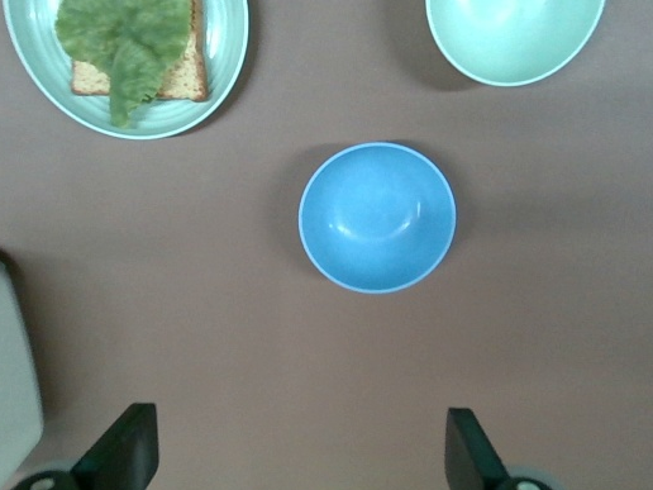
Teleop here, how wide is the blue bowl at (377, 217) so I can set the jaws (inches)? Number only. 5.4
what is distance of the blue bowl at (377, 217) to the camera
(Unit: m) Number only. 0.472
